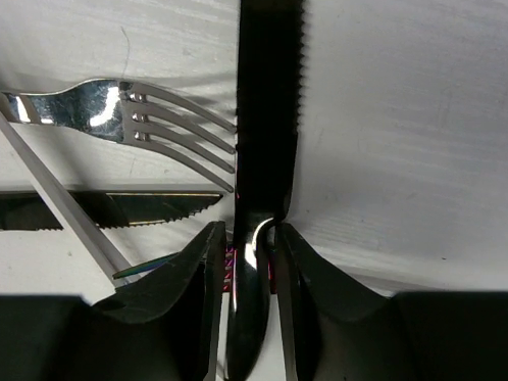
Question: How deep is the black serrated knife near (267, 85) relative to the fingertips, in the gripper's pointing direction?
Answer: 1.9cm

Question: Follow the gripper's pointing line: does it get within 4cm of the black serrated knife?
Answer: No

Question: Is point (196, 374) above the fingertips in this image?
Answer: No

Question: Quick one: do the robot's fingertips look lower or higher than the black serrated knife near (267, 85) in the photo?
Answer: Lower

